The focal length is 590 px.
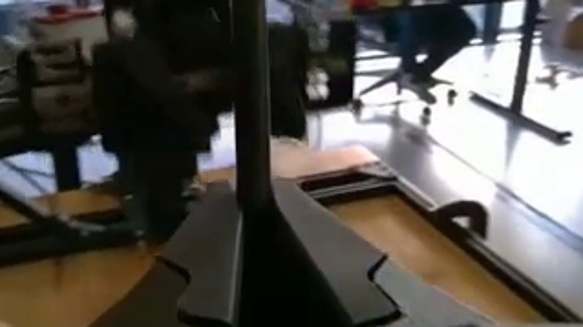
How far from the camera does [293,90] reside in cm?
26.9

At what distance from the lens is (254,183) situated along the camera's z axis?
0.101 meters

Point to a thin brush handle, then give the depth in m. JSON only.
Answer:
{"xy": [242, 13], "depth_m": 0.101}

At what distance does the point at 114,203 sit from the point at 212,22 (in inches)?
26.08

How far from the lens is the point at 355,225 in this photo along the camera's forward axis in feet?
2.975

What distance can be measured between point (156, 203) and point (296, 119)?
61.5cm

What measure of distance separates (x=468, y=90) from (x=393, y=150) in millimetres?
1012

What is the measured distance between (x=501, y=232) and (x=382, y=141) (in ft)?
2.987

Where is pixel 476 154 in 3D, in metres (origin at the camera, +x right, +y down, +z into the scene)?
(0.899, -0.056, 3.113)

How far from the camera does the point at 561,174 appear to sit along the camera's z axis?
295.5 cm

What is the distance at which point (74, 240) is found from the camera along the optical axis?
801mm

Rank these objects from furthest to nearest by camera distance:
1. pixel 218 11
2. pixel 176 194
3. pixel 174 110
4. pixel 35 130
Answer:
pixel 176 194, pixel 218 11, pixel 35 130, pixel 174 110

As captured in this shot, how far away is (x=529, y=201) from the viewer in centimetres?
271.9

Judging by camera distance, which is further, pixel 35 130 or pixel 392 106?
pixel 392 106

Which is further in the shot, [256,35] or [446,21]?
[446,21]

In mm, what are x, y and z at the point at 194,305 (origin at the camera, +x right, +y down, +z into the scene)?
(-10, 15, 63)

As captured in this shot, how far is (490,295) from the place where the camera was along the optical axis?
77.7 cm

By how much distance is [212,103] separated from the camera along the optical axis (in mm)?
313
